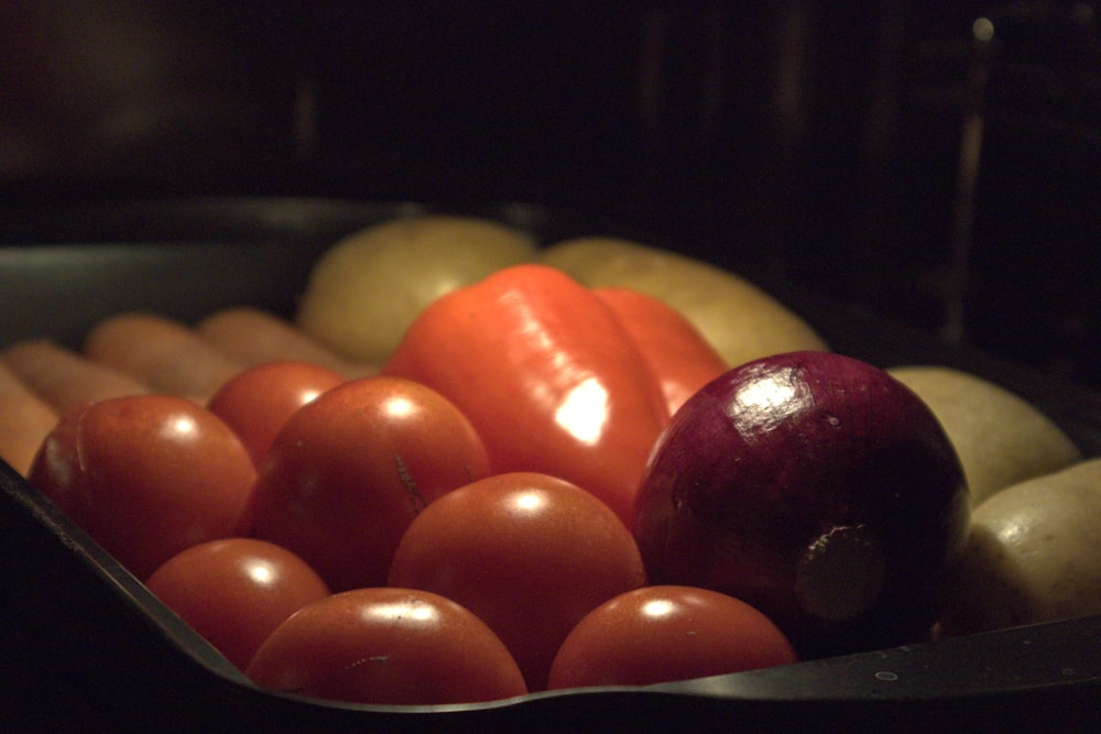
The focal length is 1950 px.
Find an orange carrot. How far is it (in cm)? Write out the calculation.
Position in the image: (161, 354)
Opposite edges: (89, 332), (232, 375)
Span in the image = √((232 - 89)² + (375 - 332)²) = 149 px
True span ≈ 4.6 cm
Depth = focal length × true span / span in the image = 1950 × 4.6 / 149 = 60.2 cm
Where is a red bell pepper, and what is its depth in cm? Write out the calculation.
Position in the image: (541, 379)
Opposite edges: (435, 302), (649, 453)
Span in the image = √((649 - 435)² + (453 - 302)²) = 262 px
True span ≈ 6.5 cm
Depth = focal length × true span / span in the image = 1950 × 6.5 / 262 = 48.4 cm
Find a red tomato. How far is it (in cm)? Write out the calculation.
Position in the image: (387, 652)
Opposite edges: (261, 647), (514, 660)
Span in the image = √((514 - 261)² + (660 - 647)²) = 253 px
True span ≈ 4.8 cm
Depth = focal length × true span / span in the image = 1950 × 4.8 / 253 = 37.0 cm
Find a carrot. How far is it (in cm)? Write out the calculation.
Position in the image: (271, 341)
Opposite edges: (200, 321), (377, 370)
Span in the image = √((377 - 200)² + (370 - 321)²) = 184 px
True span ≈ 5.8 cm
Depth = focal length × true span / span in the image = 1950 × 5.8 / 184 = 61.5 cm
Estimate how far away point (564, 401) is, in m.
0.471
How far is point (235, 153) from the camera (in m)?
0.769
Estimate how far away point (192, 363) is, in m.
0.586
